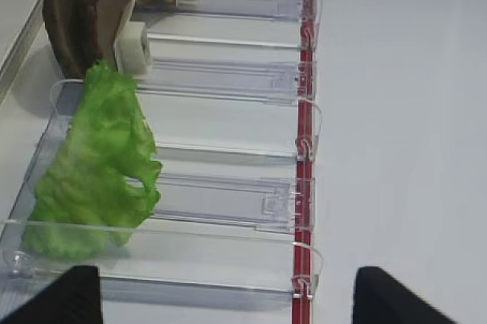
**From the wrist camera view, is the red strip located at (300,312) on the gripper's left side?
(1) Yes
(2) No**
2

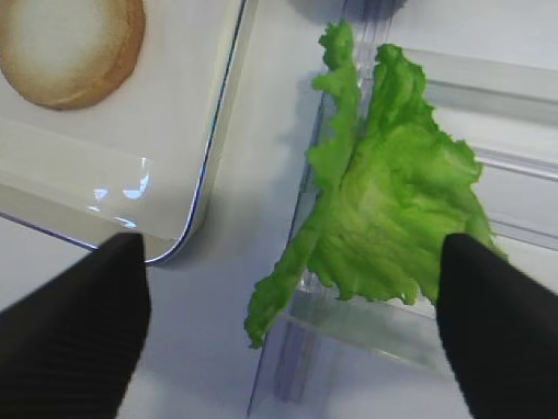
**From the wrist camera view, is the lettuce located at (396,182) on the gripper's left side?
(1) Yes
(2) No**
2

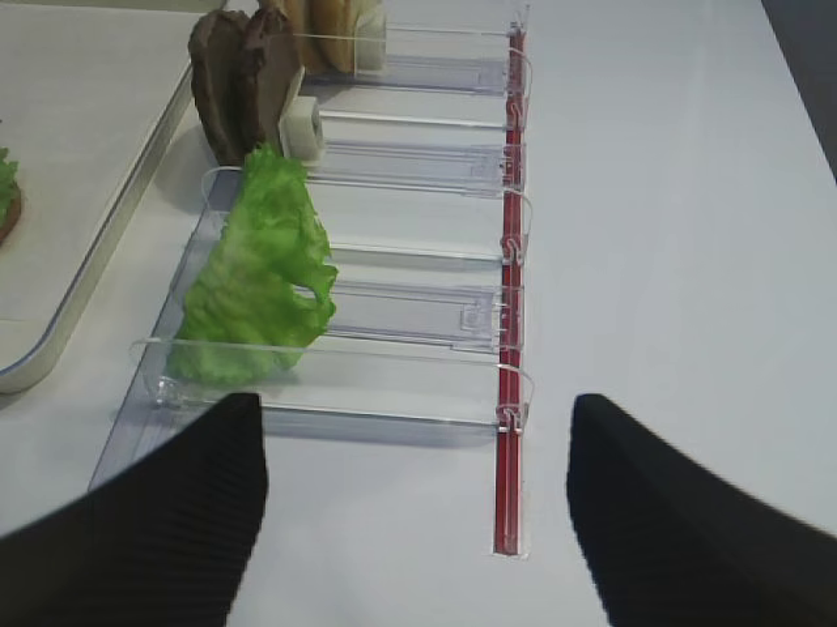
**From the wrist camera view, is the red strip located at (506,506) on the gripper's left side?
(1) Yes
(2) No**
2

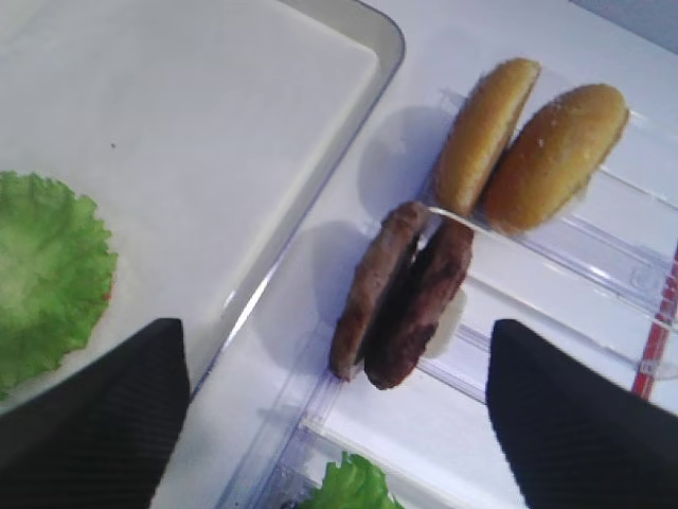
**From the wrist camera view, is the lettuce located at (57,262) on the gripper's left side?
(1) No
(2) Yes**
2

